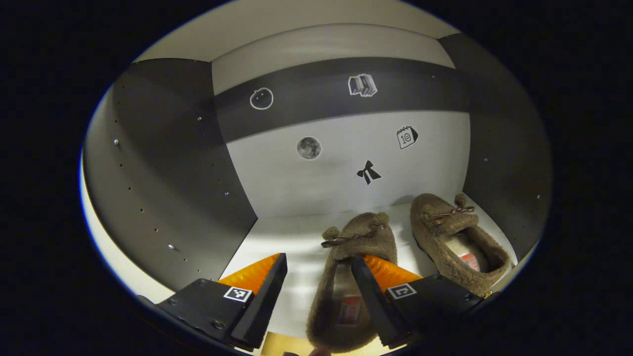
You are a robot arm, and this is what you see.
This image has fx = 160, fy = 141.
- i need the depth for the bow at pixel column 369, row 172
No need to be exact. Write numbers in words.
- Eleven inches.
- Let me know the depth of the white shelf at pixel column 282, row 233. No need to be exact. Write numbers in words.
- Eleven inches.
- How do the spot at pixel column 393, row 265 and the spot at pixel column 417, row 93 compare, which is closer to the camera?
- The spot at pixel column 393, row 265.
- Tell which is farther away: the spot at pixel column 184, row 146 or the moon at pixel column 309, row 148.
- The moon at pixel column 309, row 148.
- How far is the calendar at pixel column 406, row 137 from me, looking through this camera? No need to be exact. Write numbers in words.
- Nine inches.
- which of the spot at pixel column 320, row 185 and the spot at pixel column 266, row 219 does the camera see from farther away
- The spot at pixel column 266, row 219.
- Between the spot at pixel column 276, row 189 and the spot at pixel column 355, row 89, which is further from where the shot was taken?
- The spot at pixel column 276, row 189.
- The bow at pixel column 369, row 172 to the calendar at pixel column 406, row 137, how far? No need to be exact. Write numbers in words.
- Four inches.
